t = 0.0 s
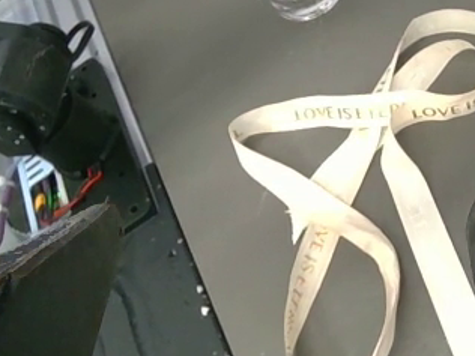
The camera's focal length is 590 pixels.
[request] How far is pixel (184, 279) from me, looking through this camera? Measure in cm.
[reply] 45.7 centimetres.
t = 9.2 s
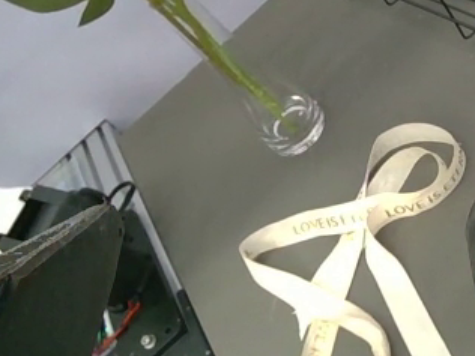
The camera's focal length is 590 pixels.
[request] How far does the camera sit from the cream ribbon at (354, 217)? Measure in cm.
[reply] 50.7 centimetres.
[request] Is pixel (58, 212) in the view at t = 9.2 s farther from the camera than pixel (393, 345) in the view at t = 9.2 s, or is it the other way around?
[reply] Pixel (58, 212) in the view at t = 9.2 s.
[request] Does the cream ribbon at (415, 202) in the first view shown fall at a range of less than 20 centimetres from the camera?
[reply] No.
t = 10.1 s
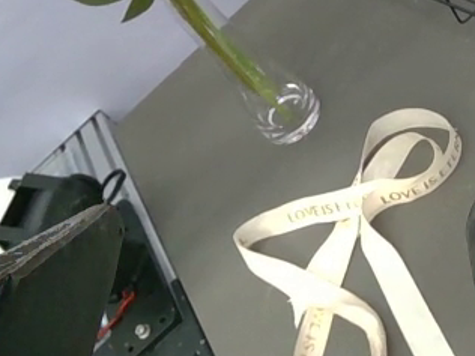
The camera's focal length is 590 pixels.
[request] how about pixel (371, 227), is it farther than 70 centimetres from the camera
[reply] No.
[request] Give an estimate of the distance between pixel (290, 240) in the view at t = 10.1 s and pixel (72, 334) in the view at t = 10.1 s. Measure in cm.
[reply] 41.9 centimetres.
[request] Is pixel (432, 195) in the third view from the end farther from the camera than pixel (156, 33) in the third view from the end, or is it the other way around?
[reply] Pixel (156, 33) in the third view from the end.
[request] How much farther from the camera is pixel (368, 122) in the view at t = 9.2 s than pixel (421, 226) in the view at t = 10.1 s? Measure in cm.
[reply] 10.8 centimetres.
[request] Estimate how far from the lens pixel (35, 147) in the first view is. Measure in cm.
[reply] 46.5 centimetres.
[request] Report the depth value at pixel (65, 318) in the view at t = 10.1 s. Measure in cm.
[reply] 12.2 centimetres.
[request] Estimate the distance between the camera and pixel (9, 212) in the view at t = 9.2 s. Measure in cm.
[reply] 55.2 centimetres.
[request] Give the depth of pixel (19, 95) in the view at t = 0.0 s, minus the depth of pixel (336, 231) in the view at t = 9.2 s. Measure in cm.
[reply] -10.0 centimetres.
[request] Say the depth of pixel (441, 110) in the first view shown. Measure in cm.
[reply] 40.0 centimetres.
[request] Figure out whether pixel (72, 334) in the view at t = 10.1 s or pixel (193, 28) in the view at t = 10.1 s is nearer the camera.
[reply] Pixel (72, 334) in the view at t = 10.1 s.
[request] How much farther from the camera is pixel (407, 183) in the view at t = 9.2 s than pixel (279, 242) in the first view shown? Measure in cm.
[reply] 7.3 centimetres.
